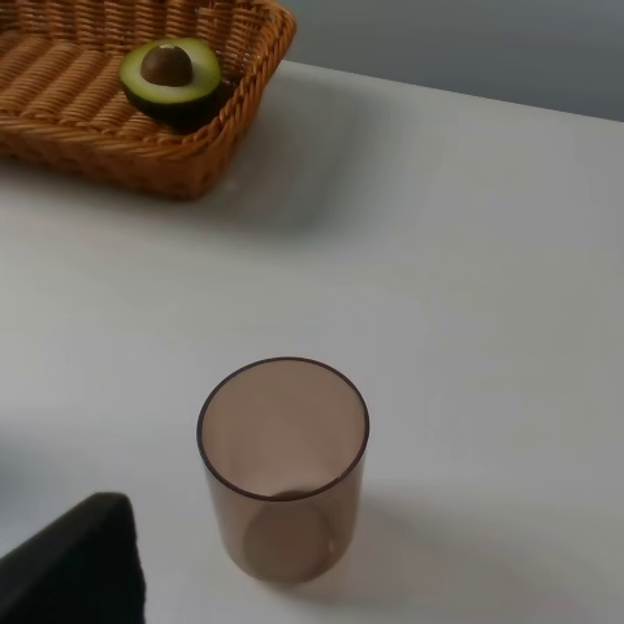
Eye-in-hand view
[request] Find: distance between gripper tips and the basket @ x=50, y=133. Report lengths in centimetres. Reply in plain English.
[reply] 44.2 cm, roughly.
